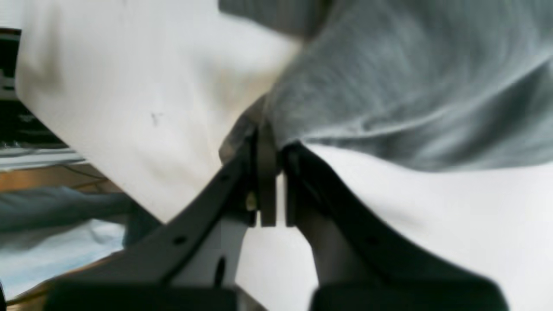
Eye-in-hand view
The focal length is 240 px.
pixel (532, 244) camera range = 101 mm
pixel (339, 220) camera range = 64 mm
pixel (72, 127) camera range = 305 mm
